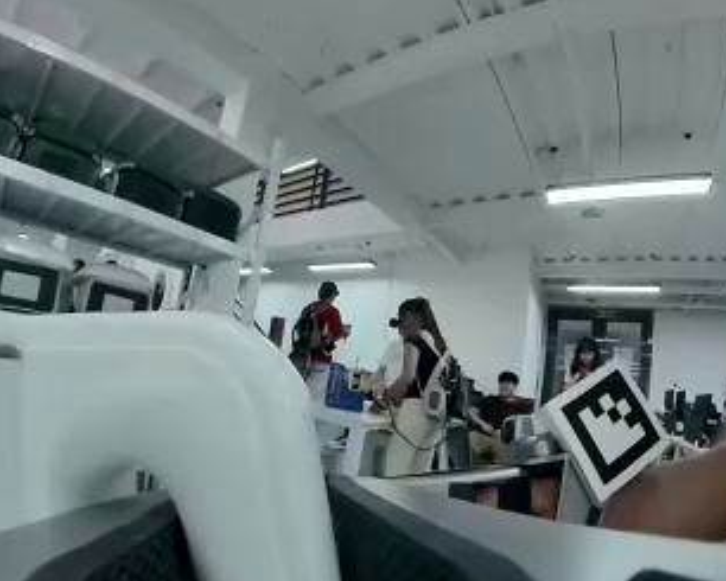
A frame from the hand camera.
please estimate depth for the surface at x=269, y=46 Depth: 199.0 centimetres.
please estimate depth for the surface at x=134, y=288 Depth: 113.5 centimetres.
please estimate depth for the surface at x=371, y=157 Depth: 317.4 centimetres.
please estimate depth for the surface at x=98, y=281 Depth: 101.7 centimetres.
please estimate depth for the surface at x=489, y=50 Depth: 180.4 centimetres.
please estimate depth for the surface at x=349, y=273 Depth: 548.4 centimetres.
